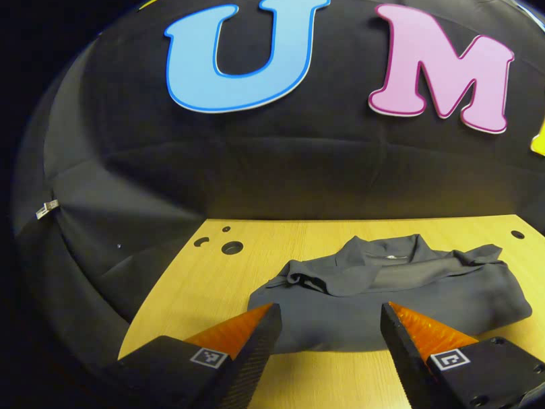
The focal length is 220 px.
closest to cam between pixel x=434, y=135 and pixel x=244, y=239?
pixel x=434, y=135
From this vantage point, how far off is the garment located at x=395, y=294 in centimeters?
29.7 centimetres
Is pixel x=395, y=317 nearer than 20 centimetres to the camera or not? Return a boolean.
true
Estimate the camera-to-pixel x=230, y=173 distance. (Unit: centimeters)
51.6 centimetres
